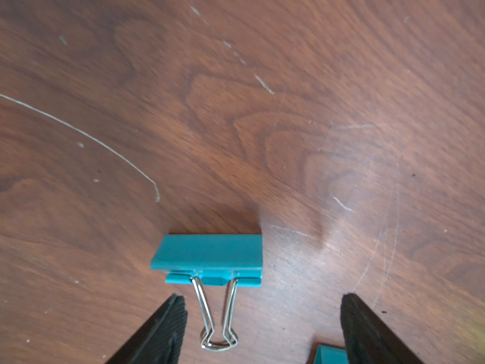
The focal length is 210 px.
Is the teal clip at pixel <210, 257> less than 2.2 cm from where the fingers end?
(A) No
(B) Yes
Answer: (A) No
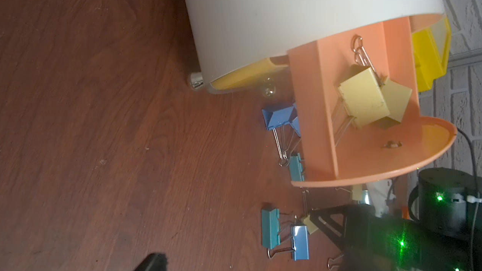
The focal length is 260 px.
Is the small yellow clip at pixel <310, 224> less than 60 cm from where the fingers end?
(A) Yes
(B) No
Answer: (A) Yes
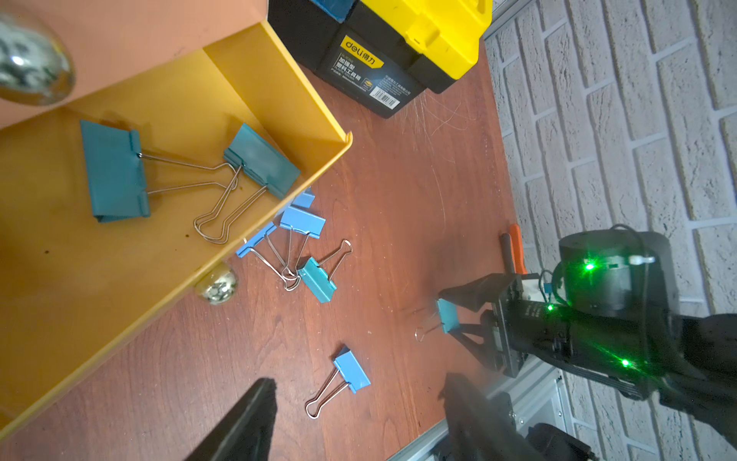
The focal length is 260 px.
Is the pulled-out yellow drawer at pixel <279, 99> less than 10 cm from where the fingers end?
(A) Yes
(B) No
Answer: (B) No
